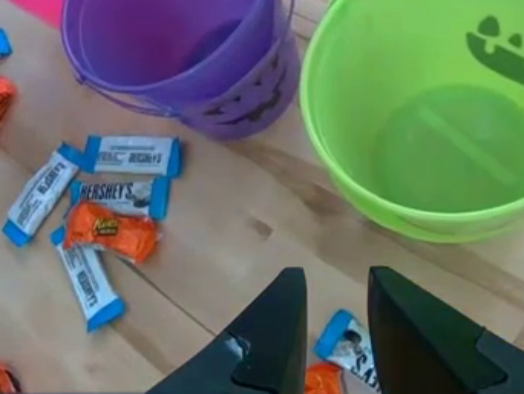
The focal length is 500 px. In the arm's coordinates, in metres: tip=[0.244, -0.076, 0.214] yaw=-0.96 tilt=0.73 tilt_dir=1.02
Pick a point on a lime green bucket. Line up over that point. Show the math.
Lime green bucket: pixel (465, 83)
Where the gripper would land: (440, 340)
Gap right in the picture: about 0.030 m
Gap up in the picture: about 0.169 m
Picture right, in the arm's axes = (cos(yaw), sin(yaw)) = (cos(-0.96), sin(-0.96)) = (0.574, -0.819)
Picture up, in the arm's axes = (-sin(yaw), cos(yaw)) = (0.819, 0.574)
Move = gap right * picture right + gap up * picture up = 0.030 * (0.574, -0.819) + 0.169 * (0.819, 0.574) = (0.156, 0.072) m
New position = tip + move = (0.244, -0.076) + (0.156, 0.072) = (0.400, -0.004) m
Length of the move = sqrt(0.156^2 + 0.072^2) = 0.172 m
Already lined up (within 0.02 m)? 0.172 >= 0.02, so no
